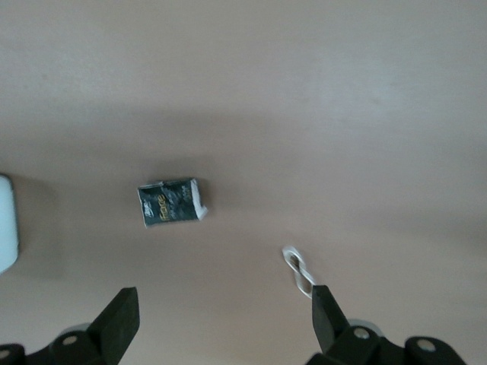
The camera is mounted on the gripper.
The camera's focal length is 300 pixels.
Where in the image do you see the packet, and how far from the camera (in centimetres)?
[171, 201], 37 cm
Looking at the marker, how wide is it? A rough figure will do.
I don't see the marker anywhere in the frame.
